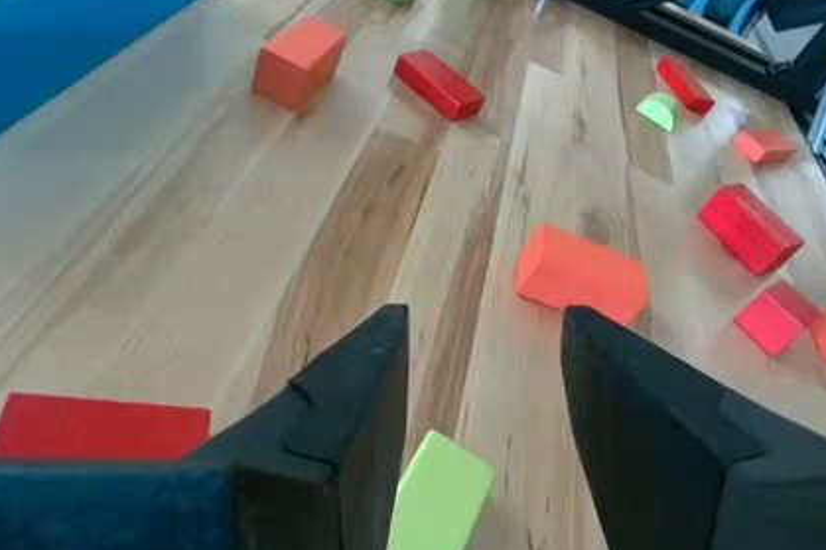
Input: Should the robot move its gripper left or right to line up with the red bar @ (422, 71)? Answer in JSON.
Output: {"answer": "left"}
Input: Will the fingertips stop short of the red bar if the gripper is pushed forward 60 cm? Answer in JSON.
Output: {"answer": false}
